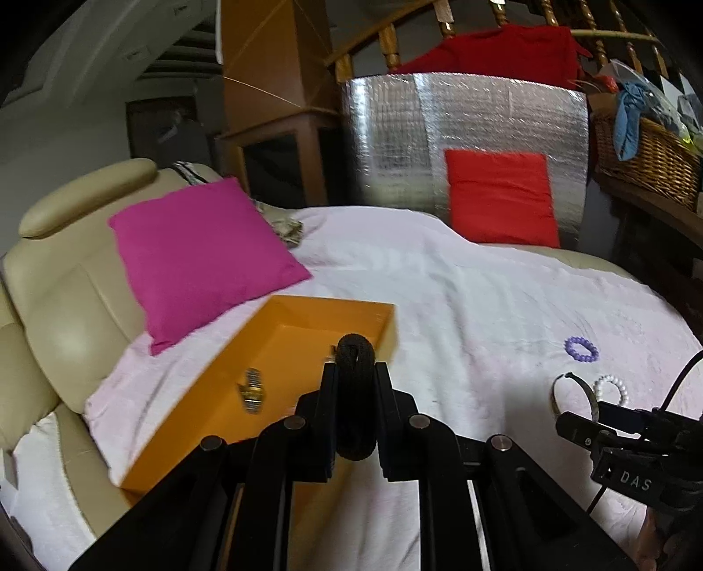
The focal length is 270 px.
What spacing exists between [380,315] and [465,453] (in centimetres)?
28.9

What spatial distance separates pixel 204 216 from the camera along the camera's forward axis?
52.2 cm

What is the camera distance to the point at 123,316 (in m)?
0.430

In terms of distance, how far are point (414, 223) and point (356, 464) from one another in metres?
0.599

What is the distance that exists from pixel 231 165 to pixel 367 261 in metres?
0.809

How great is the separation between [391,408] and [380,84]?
1141 mm

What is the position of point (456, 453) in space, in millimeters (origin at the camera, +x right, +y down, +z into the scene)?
(29, 42, 62)

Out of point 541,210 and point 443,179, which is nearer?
point 541,210

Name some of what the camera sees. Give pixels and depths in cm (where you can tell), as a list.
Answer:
- black ring (355, 398)
- orange tray (281, 347): 39.4 cm

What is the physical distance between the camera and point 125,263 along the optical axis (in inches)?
16.62

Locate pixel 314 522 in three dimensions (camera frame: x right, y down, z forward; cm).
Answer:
(-3.0, 17.6, 16.1)

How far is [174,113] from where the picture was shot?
2780 millimetres

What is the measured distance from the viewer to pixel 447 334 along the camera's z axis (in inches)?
14.78

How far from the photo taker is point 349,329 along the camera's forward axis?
392mm

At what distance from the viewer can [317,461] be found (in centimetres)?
6.7

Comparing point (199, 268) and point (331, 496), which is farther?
point (199, 268)

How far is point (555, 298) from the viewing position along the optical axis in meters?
0.404

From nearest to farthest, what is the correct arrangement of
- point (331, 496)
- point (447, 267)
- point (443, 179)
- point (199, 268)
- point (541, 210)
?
point (331, 496) → point (199, 268) → point (447, 267) → point (541, 210) → point (443, 179)
